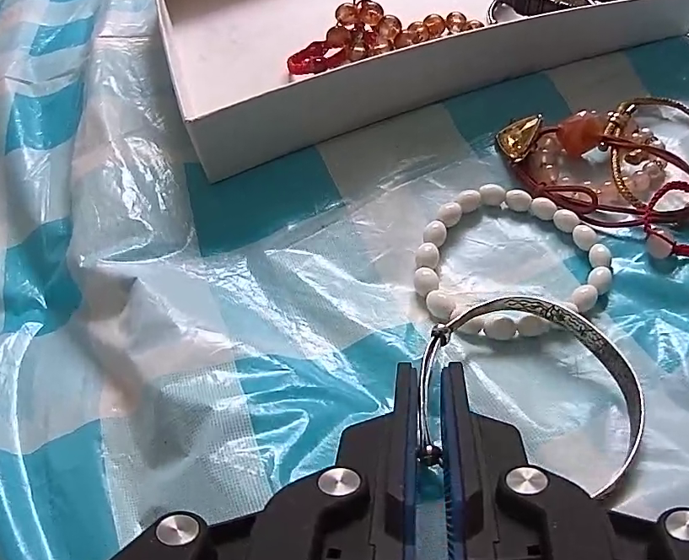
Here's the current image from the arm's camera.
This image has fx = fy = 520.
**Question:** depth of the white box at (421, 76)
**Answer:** 0.202 m, roughly.

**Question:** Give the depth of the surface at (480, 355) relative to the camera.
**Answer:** Approximately 0.143 m.

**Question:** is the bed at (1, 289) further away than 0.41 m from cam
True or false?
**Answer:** false

